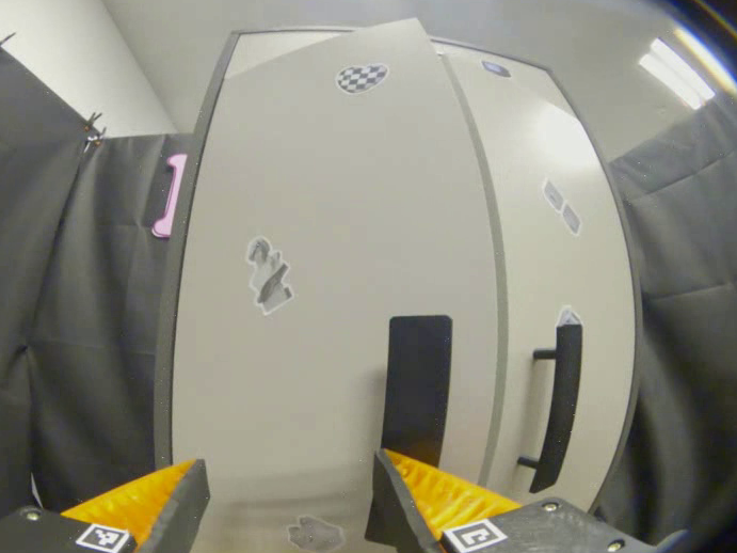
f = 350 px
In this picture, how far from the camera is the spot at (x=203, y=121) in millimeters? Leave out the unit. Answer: 338
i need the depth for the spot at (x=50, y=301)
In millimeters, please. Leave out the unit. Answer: 667
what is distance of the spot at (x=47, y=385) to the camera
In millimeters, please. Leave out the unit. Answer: 582
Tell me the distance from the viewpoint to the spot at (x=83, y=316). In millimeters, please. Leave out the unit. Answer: 706
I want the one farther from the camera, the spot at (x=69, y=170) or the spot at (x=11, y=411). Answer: spot at (x=69, y=170)
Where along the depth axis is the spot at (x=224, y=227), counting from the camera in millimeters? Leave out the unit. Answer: 283
